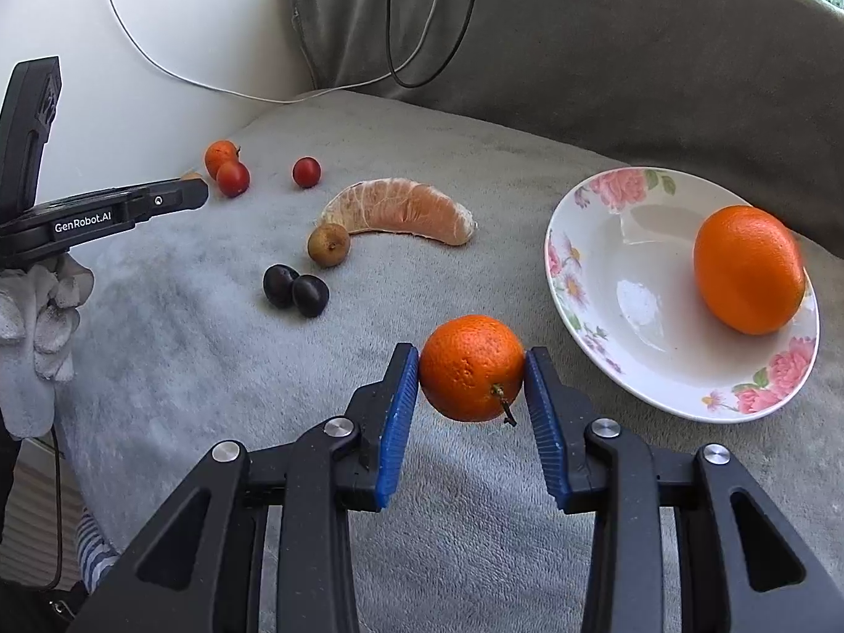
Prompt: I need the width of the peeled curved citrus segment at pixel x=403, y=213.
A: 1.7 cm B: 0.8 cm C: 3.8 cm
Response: C

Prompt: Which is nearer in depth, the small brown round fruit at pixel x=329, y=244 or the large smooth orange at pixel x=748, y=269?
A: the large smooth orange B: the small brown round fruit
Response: A

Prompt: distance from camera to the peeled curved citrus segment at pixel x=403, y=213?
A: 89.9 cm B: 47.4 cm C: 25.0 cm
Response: C

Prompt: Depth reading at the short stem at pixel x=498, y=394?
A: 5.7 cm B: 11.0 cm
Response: B

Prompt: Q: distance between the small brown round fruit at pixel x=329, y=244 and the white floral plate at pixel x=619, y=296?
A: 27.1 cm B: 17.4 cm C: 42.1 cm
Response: B

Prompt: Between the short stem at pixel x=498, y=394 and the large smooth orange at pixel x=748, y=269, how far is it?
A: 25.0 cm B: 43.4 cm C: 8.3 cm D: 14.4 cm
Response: D

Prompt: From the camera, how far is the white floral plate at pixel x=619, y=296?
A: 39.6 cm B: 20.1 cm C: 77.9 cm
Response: B

